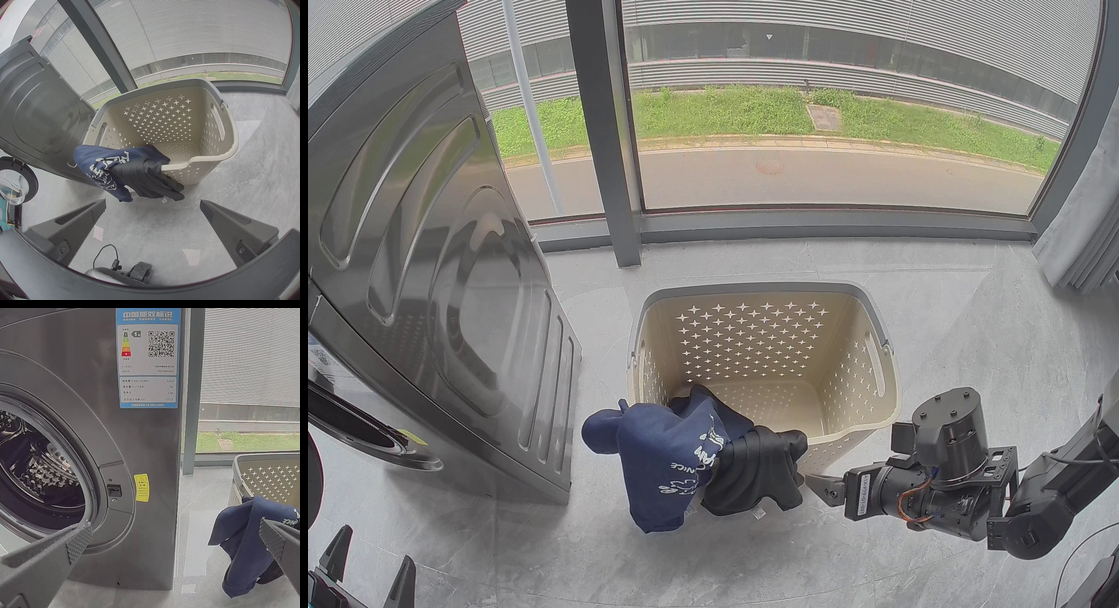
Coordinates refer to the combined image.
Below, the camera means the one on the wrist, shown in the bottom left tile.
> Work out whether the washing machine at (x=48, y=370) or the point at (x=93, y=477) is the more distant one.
the point at (x=93, y=477)
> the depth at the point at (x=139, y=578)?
~46.9 centimeters
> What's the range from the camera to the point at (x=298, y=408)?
~92.3 centimeters
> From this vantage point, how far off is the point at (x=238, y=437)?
~107.2 centimeters
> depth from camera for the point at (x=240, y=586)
~41.8 centimeters
